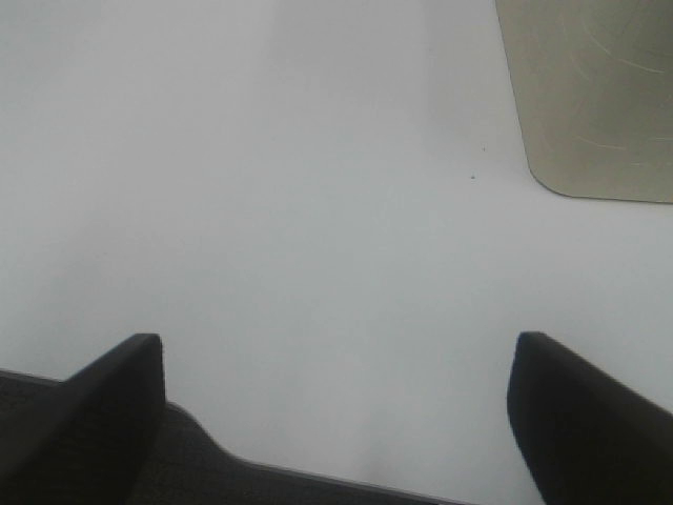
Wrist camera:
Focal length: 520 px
- What is the depth value of the spot at pixel (x=412, y=84)?
[A] 1.02 m
[B] 0.48 m
[C] 4.58 m
[D] 2.16 m
- [B] 0.48 m
- How far does the bare white table at (x=317, y=189) sit from the spot at pixel (x=567, y=99)?
[A] 0.41 m
[B] 1.91 m
[C] 0.19 m
[D] 0.88 m
- [C] 0.19 m
- Quick check: how far is the spot at pixel (x=277, y=370) from the spot at pixel (x=588, y=43)?
[A] 0.54 m
[B] 0.28 m
[C] 0.08 m
[D] 0.15 m
- [B] 0.28 m
- Based on this photo, what's the distance between the spot at pixel (x=661, y=216) and the spot at pixel (x=412, y=84)?
[A] 0.23 m
[B] 0.37 m
- [A] 0.23 m
- What's the camera's distance to the bare white table at (x=317, y=189)?
[A] 0.09 m
[B] 0.15 m
[C] 0.41 m
[D] 0.25 m
- [C] 0.41 m
- Give me the range from the camera to the spot at pixel (x=567, y=99).
[A] 0.17 m
[B] 0.36 m
- [B] 0.36 m
